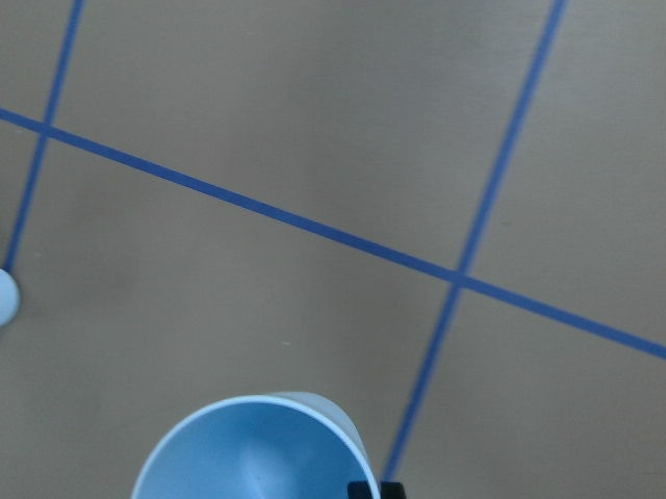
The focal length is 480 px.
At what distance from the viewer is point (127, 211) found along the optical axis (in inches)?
17.11

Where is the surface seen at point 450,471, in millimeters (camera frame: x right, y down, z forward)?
(99, 190, 406)

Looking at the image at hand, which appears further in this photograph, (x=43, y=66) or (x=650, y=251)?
(x=43, y=66)

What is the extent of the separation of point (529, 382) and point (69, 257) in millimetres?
421

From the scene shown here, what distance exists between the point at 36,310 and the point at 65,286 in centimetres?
3.8

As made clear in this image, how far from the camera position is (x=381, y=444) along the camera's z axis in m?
0.412

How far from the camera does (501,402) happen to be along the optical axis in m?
0.397

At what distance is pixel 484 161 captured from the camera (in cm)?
38.9

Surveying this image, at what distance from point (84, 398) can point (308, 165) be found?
30.3 centimetres

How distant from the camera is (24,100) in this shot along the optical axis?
1.454 ft

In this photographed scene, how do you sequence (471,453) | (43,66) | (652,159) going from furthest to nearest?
(43,66), (471,453), (652,159)

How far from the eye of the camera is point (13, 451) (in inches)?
18.24

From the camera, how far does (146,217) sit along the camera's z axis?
432 millimetres

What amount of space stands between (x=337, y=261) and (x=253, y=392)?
0.140 metres

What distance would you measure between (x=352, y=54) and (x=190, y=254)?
0.221 m

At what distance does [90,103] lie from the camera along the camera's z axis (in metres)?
0.434

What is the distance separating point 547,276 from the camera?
0.387 metres

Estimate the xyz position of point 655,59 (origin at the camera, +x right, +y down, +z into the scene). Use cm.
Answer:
(24.8, -14.5, 36.8)

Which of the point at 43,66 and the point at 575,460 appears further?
the point at 43,66

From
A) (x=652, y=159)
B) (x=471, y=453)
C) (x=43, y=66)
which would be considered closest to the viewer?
(x=652, y=159)

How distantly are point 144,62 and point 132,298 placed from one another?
21.2cm

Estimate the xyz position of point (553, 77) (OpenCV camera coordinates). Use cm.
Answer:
(17.4, -13.5, 37.9)
